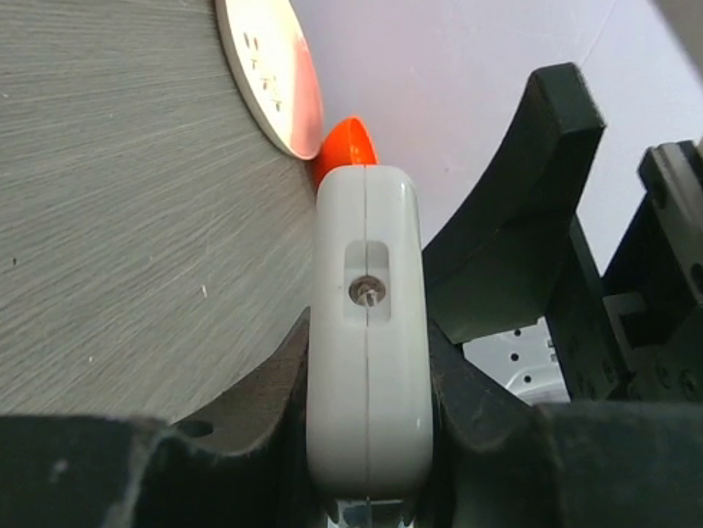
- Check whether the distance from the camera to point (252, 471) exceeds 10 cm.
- No
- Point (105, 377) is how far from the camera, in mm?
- Its depth is about 283 mm.
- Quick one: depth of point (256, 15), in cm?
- It's roughly 54.6 cm from the lens.
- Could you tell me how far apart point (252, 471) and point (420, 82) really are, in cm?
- Roughly 68.0 cm in a straight line.
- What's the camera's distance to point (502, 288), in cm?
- I'd estimate 16.8 cm.
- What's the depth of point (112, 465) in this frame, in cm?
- Somewhere near 3.3 cm.
